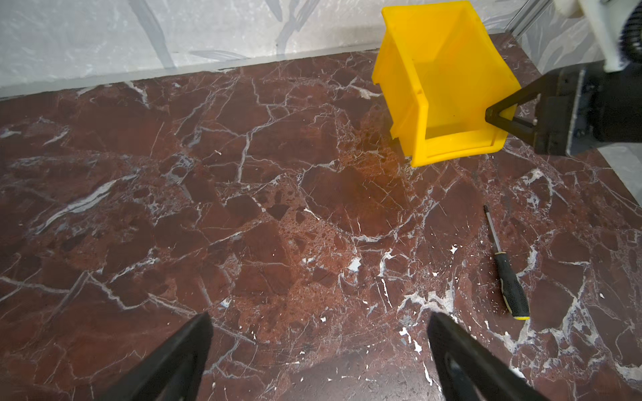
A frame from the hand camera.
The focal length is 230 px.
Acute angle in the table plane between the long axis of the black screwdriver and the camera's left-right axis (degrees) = 89
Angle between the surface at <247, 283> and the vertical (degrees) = 90
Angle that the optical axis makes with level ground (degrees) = 68
